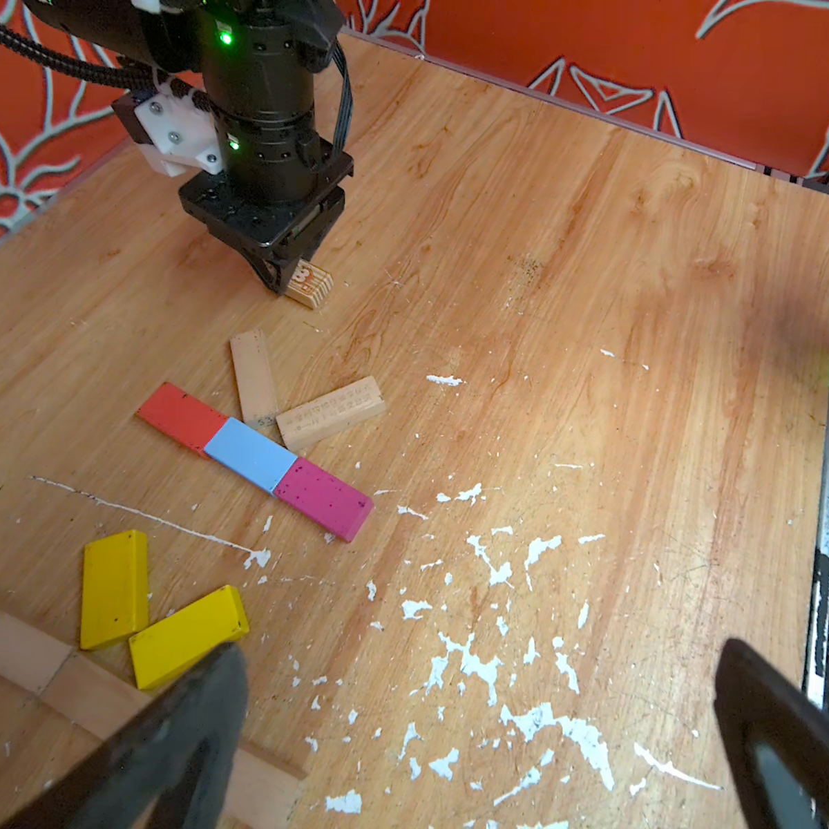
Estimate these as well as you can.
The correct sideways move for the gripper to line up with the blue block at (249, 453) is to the left.
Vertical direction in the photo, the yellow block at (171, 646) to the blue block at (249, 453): up.
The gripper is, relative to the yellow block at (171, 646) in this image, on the right.
